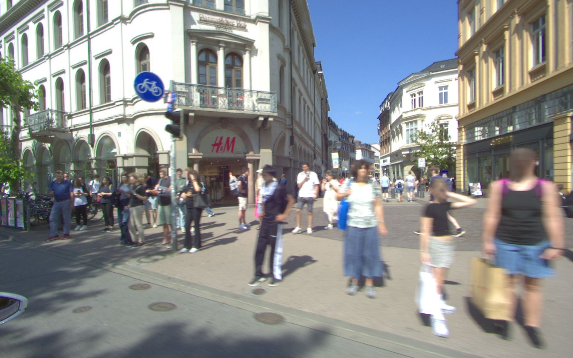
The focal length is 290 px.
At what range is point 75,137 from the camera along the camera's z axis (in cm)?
1725

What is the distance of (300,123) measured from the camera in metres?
23.5

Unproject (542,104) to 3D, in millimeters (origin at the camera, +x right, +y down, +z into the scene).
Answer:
(12833, -3849, 14734)

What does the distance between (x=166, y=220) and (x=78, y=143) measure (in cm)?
1427

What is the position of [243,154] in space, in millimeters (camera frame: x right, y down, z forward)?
(-2478, -1661, 16876)

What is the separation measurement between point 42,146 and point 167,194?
18896mm

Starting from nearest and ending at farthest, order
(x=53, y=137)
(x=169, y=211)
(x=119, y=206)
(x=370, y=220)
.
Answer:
(x=370, y=220), (x=169, y=211), (x=119, y=206), (x=53, y=137)

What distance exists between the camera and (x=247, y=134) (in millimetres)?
14472

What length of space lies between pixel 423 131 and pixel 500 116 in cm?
1927

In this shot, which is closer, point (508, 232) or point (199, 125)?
point (508, 232)

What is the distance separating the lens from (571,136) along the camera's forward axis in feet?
40.4

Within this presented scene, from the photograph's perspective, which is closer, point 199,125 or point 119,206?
point 119,206

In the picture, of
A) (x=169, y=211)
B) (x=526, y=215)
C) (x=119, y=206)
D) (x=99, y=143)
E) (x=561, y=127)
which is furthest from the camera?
(x=99, y=143)

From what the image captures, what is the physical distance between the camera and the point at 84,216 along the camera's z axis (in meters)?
9.46

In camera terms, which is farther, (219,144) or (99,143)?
(99,143)

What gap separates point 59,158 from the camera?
1873 centimetres

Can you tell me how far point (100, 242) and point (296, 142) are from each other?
15280 millimetres

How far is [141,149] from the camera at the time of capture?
14.5 metres

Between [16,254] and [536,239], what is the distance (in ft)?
29.5

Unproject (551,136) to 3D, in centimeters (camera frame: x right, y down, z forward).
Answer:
(1224, -215, 1356)

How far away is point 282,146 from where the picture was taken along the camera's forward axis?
1763 centimetres

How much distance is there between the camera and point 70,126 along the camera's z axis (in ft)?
57.3

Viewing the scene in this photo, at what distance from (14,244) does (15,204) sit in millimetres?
2695
